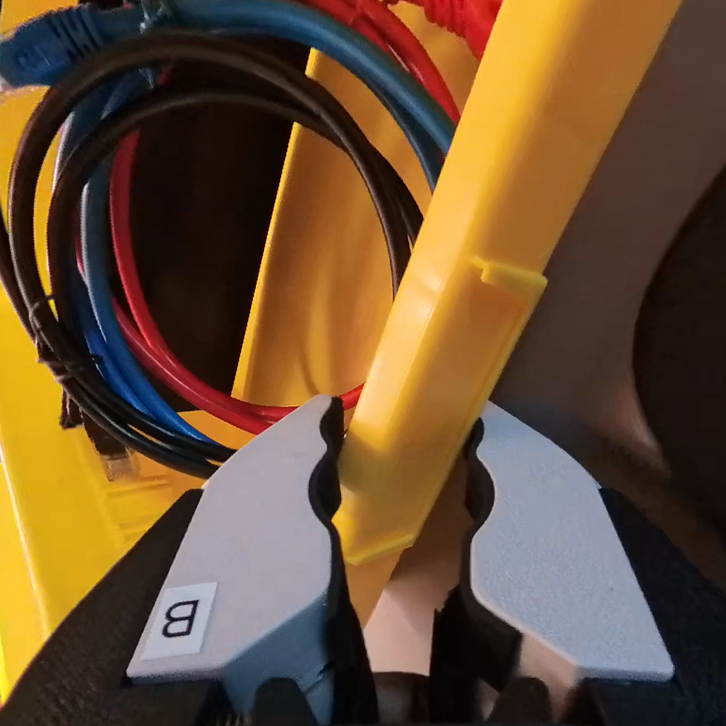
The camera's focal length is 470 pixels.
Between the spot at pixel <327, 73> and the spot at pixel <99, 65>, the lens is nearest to the spot at pixel <99, 65>.
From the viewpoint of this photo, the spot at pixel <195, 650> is 0.061 meters away.
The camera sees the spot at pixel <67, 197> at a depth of 0.155 meters.
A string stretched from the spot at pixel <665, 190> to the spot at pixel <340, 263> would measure 0.111 meters.
